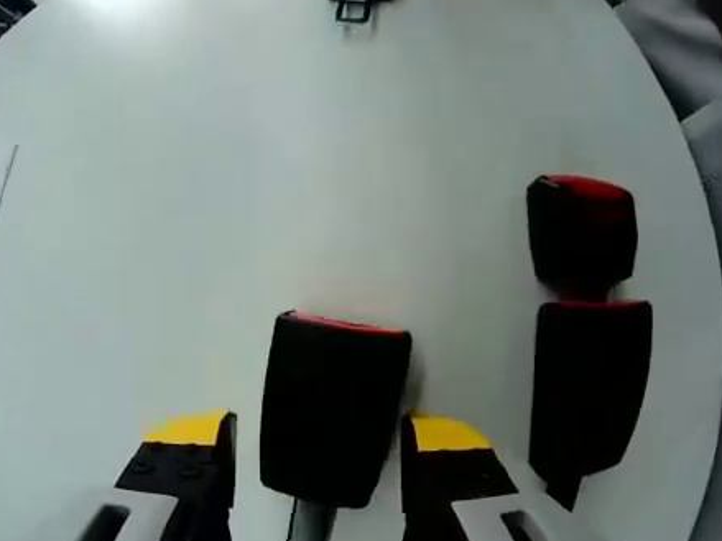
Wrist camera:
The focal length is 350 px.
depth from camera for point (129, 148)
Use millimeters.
183 mm
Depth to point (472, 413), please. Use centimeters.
14.2 cm
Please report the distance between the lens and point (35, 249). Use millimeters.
179 mm
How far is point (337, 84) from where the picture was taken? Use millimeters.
175 mm
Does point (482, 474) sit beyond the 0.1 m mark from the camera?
no
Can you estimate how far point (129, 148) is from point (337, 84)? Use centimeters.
14.3 cm
